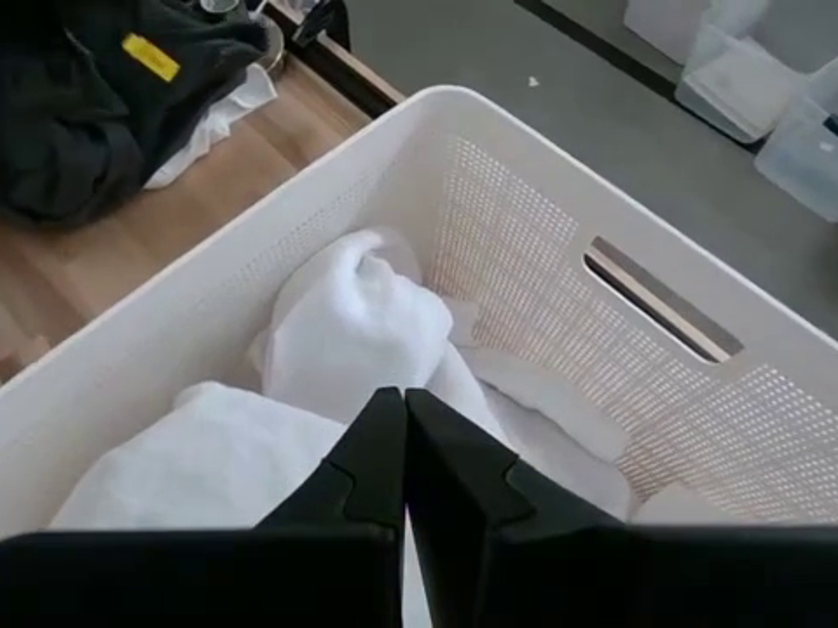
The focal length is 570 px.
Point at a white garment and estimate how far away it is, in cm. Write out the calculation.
Position in the image: (254, 93)
Edges: (161, 187), (268, 75)
Apparent size = √((268 - 161)² + (187 - 75)²) = 155 px
Actual size ≈ 15.0 cm
Distance from the camera = focal length × actual size / apparent size = 570 × 15.0 / 155 = 55.2 cm
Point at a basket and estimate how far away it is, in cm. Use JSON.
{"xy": [767, 426], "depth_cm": 26.3}
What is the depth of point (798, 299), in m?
1.38
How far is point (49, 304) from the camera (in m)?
0.48
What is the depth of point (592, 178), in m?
0.26
